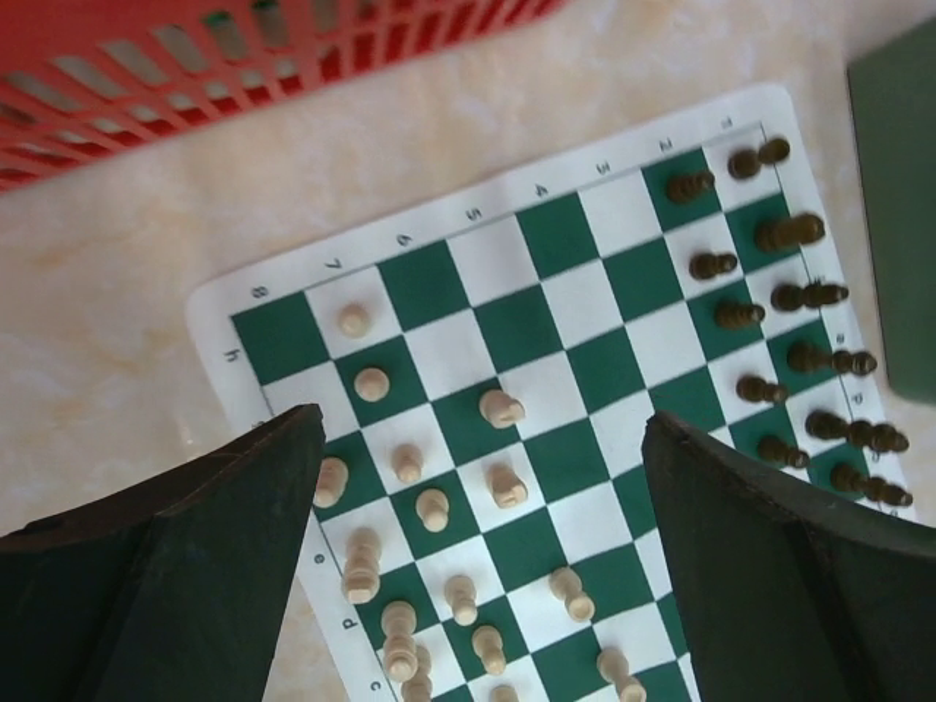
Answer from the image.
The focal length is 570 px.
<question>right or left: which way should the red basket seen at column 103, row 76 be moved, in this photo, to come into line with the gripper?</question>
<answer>right</answer>
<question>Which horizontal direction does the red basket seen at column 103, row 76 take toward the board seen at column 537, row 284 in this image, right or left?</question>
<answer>right</answer>
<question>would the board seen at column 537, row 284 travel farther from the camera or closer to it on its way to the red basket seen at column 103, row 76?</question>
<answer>closer</answer>
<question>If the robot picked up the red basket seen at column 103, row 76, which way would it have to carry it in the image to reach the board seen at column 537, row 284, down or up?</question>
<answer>down</answer>
